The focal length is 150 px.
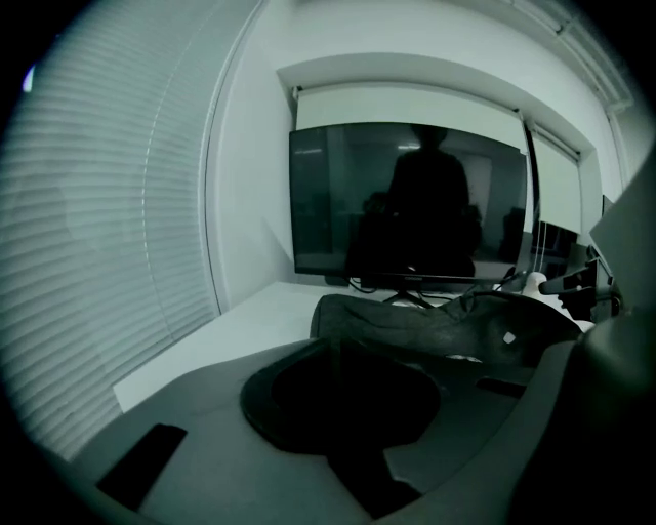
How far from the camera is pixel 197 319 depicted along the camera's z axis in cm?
32.6

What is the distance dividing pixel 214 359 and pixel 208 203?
1.243ft

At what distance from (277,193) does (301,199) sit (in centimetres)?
33.6

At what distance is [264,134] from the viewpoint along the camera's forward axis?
46.8 centimetres

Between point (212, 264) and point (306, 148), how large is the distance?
0.385 meters

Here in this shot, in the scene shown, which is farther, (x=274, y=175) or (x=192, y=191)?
(x=274, y=175)

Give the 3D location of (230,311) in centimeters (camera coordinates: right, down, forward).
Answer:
(-28.9, 14.1, 39.1)

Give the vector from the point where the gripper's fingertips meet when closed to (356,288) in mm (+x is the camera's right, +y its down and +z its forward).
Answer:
(74, 30, 375)

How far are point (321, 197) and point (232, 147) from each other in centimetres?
34.0

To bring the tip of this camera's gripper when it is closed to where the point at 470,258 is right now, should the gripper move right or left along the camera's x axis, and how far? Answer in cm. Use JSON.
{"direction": "right", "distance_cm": 32.8}

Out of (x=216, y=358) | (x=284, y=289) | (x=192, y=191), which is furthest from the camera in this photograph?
(x=284, y=289)

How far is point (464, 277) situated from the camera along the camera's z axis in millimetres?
312

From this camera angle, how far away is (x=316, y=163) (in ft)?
1.022

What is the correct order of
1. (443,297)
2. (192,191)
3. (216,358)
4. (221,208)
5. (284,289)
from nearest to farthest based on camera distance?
(216,358) → (192,191) → (221,208) → (443,297) → (284,289)

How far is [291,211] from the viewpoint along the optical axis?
364mm

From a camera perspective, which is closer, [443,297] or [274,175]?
[443,297]

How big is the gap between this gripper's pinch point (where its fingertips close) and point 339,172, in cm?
31.8

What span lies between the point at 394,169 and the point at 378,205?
83 mm

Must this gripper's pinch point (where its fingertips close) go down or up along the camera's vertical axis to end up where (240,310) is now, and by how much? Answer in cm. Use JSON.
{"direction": "down", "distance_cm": 8.6}

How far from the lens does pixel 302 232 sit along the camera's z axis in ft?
1.221

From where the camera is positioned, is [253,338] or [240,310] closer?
[253,338]

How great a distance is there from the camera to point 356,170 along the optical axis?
300 mm

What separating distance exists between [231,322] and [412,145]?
0.596m

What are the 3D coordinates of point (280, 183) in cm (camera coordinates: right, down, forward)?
(-21.9, -34.8, 61.5)

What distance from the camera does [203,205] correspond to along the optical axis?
326 millimetres

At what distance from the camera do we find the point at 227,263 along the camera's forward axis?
40.6cm

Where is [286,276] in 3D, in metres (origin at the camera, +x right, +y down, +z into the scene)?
(-0.213, 0.067, 0.733)
